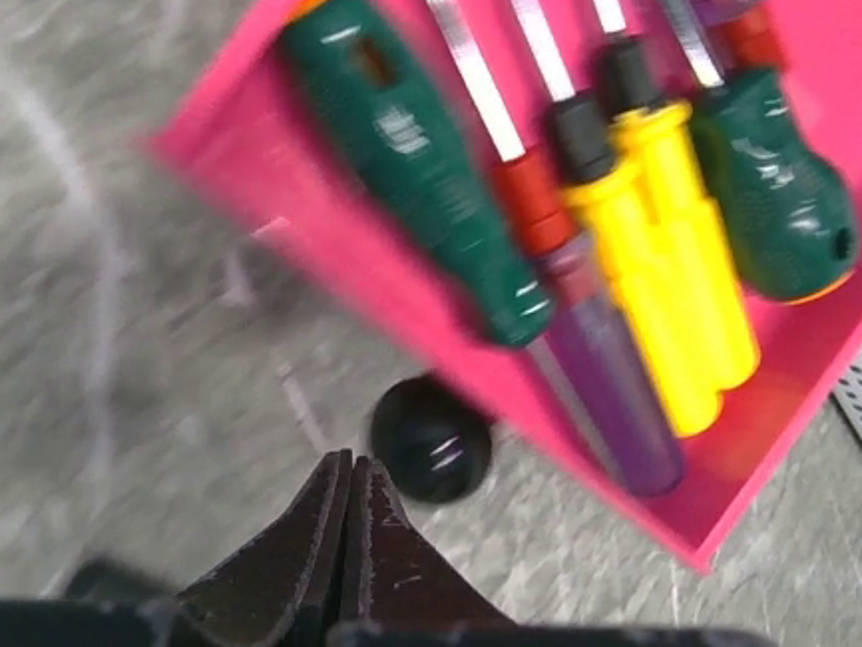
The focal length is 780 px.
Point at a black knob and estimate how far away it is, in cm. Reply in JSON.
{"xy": [432, 440], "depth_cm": 16.7}
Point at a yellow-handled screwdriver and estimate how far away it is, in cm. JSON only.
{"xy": [604, 202], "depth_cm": 18.3}
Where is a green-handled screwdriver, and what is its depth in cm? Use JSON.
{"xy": [371, 92], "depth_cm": 14.6}
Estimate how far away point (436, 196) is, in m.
0.16
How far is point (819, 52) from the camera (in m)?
0.21
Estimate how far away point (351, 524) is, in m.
0.11
